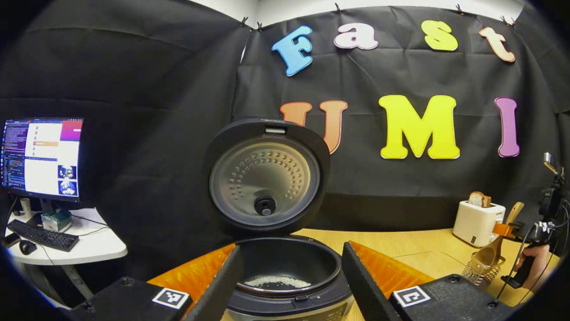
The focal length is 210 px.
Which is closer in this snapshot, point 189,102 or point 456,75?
point 456,75

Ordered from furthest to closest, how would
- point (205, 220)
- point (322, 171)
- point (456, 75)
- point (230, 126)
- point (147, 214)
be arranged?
1. point (205, 220)
2. point (147, 214)
3. point (456, 75)
4. point (322, 171)
5. point (230, 126)

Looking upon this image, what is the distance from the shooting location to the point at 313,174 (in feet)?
1.116

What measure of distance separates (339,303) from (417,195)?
2.101 ft

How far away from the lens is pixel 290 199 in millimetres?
360

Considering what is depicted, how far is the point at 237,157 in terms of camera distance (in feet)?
0.975

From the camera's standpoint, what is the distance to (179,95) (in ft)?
2.629

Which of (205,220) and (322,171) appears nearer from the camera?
(322,171)

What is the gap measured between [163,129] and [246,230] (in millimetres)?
694

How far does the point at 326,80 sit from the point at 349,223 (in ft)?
2.288

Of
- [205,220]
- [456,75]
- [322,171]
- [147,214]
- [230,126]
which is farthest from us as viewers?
[205,220]

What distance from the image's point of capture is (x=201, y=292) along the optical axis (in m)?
0.076

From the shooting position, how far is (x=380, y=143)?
2.326ft

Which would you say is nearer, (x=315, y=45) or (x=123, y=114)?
(x=123, y=114)

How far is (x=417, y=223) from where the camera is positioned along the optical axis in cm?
65.9

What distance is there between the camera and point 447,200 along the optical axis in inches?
23.15

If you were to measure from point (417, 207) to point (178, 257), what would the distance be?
1080mm

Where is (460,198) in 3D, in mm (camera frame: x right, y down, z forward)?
(668, 168, 556)

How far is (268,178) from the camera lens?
0.335 metres

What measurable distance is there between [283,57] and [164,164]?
81.7 cm

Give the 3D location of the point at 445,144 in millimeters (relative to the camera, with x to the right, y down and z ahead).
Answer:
(586, -69, 581)

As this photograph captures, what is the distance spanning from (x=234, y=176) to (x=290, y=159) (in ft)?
0.308

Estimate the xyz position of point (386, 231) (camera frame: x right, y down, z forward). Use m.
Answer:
(0.405, 0.328, 0.708)
